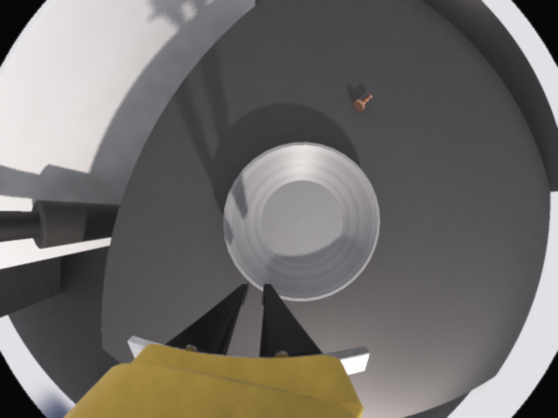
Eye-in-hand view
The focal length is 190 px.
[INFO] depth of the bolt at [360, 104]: 0.187 metres
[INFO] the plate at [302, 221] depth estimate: 0.190 metres
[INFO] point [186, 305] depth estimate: 0.185 metres
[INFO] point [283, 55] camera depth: 0.196 metres
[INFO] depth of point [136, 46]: 0.263 metres
